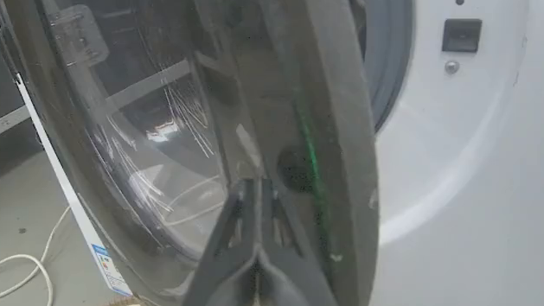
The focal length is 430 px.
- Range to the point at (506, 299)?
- 14.1 inches.
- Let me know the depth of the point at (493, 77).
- 11.5 inches.
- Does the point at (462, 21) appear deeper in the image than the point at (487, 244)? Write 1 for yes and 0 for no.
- 0
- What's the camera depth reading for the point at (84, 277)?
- 31.7 inches.
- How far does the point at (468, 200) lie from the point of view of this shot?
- 13.0 inches.
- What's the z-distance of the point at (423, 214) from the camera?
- 14.1 inches.
